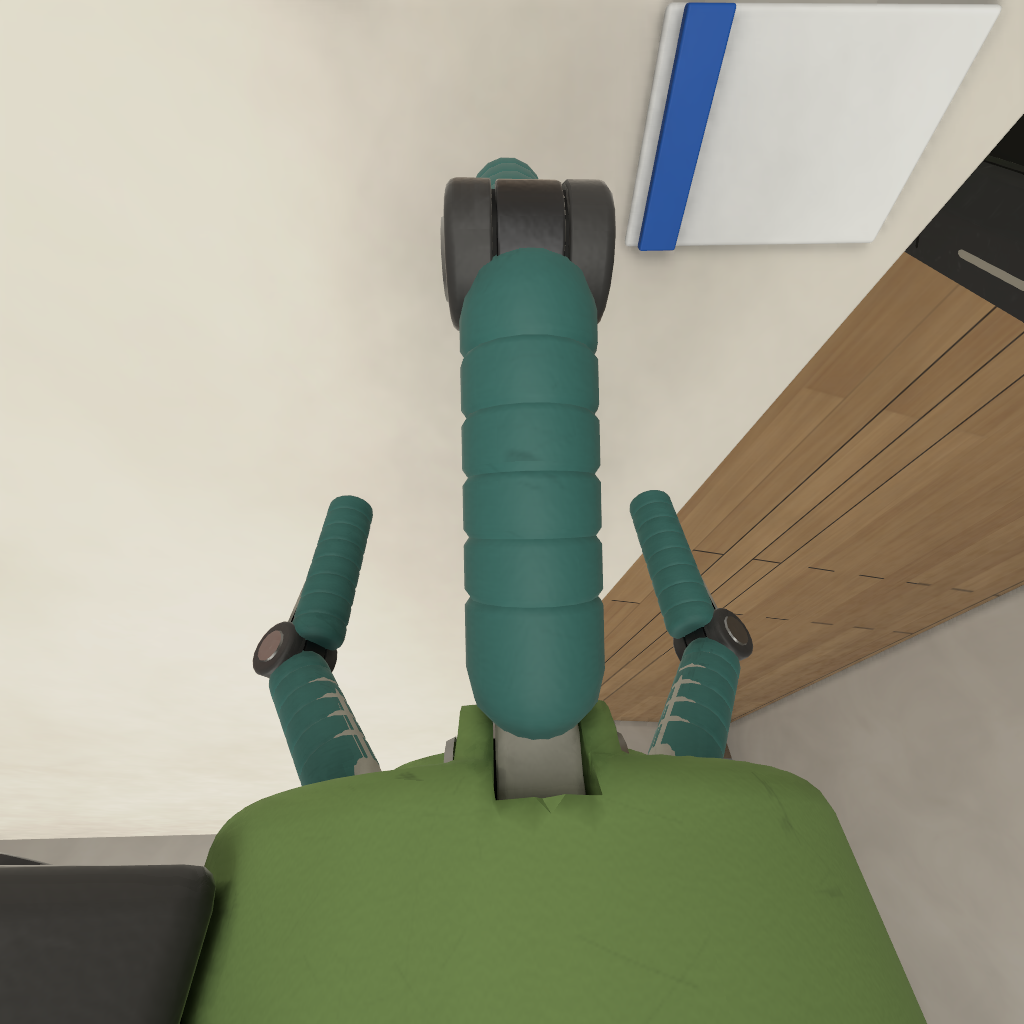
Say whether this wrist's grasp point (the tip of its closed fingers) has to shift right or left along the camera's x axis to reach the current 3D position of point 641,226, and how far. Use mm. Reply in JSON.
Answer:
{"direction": "right", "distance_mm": 44}

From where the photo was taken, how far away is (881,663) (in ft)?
7.917

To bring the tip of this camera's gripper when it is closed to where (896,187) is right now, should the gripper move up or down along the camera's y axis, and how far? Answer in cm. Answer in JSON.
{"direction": "up", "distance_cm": 8.0}

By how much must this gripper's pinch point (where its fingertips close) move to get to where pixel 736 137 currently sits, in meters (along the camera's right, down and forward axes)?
(0.067, -0.086, -0.001)

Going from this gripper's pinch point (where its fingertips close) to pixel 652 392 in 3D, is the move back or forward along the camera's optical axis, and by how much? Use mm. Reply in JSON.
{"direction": "forward", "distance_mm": 67}

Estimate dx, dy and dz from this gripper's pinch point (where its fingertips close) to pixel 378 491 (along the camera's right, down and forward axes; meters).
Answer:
(-0.068, 0.011, 0.105)

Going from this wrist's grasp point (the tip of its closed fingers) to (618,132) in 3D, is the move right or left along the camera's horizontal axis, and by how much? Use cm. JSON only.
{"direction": "right", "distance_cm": 3.3}

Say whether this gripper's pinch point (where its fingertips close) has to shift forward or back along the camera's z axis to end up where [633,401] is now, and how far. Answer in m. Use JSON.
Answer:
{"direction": "forward", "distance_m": 0.070}

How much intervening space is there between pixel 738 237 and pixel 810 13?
50 mm

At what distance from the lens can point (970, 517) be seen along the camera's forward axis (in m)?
1.534

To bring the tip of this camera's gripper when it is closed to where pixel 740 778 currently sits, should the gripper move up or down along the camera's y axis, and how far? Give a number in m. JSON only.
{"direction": "down", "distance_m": 0.046}

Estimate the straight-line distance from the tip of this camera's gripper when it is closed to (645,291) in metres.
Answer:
0.085

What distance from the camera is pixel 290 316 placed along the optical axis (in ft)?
0.536

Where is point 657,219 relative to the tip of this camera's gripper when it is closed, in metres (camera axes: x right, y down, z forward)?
(0.048, -0.070, 0.011)

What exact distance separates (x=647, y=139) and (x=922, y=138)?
8.2cm

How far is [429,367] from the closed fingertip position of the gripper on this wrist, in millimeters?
71

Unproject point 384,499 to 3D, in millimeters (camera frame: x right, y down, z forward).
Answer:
(-68, -7, 239)

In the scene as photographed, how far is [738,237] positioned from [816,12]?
50 mm

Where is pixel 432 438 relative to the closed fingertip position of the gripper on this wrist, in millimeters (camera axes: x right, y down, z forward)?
(-35, -12, 80)

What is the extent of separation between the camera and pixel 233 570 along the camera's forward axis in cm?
28.1
